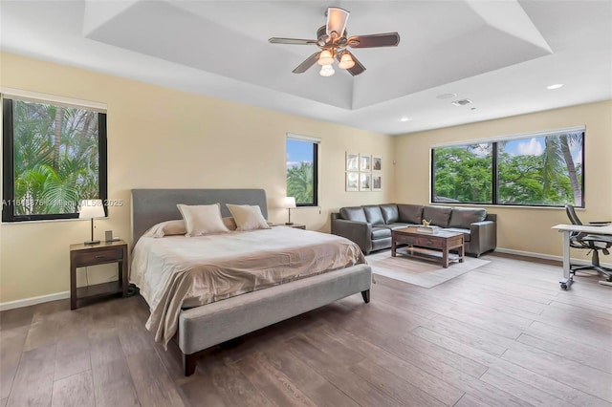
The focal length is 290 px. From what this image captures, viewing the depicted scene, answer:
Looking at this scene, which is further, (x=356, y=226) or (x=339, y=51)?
(x=356, y=226)

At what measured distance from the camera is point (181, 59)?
311cm

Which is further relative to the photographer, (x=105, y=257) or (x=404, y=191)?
(x=404, y=191)

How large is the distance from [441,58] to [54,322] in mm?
5024

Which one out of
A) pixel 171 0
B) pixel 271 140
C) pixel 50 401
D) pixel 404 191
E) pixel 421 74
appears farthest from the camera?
pixel 404 191

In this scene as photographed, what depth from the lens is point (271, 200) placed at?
16.9 ft

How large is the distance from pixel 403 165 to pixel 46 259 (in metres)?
7.07

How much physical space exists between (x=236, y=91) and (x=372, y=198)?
4.32 m

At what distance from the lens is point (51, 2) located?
90.4 inches

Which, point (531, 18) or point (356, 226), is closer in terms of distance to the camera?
point (531, 18)

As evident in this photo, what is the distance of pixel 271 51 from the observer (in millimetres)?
3525

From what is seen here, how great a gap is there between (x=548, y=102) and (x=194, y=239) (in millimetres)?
5703

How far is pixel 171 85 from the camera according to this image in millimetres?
3842

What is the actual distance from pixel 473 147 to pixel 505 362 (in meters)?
5.25

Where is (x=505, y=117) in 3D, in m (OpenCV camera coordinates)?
(3.85, -1.65, 5.53)

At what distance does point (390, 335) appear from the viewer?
247 cm

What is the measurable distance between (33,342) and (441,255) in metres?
5.60

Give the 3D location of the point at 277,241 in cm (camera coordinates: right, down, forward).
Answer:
(-31, 41, 310)

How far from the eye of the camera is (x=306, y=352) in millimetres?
2242

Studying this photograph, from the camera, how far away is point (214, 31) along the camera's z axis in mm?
3035

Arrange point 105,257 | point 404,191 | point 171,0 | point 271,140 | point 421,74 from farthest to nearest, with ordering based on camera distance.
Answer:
point 404,191
point 271,140
point 421,74
point 105,257
point 171,0

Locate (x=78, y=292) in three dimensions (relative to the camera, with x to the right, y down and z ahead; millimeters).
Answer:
(-2522, 993, 3176)

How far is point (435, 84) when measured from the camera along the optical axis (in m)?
3.74
